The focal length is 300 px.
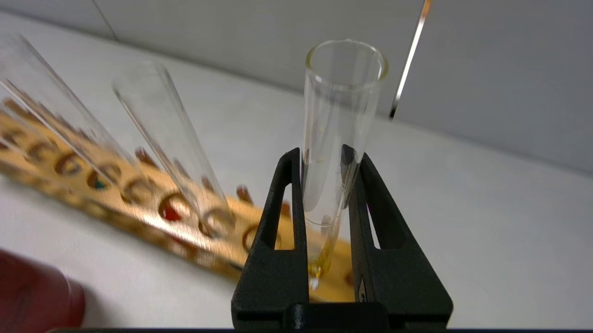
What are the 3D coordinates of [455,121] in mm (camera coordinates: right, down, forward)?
(158, -49, 302)

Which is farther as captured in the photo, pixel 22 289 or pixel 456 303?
pixel 456 303

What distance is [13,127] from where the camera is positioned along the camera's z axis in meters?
0.23

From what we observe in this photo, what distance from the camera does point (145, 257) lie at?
0.26m

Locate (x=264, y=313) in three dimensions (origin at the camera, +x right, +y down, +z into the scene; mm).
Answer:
(-9, 37, 78)

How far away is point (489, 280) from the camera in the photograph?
0.798 feet

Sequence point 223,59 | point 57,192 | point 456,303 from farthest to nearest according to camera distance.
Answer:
point 223,59 → point 57,192 → point 456,303

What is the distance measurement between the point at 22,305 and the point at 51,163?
92 mm

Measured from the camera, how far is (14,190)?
30.3 centimetres

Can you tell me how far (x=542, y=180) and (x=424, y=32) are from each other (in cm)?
18.8

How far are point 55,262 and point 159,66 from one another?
0.863 feet

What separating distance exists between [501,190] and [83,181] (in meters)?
0.35

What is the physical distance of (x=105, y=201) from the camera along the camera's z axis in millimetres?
195

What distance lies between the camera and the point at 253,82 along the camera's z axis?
37.9 cm

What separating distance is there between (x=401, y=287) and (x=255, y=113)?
296 millimetres

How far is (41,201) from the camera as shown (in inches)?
11.59

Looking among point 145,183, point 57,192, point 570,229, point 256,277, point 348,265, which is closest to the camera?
point 256,277

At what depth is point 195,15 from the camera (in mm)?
331

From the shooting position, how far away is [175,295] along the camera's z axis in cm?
24.4

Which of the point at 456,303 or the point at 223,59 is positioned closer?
the point at 456,303

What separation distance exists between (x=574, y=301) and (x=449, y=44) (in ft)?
0.74

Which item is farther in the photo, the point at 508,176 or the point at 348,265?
the point at 508,176

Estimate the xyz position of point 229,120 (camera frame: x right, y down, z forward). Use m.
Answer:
(-0.079, -0.058, 0.346)
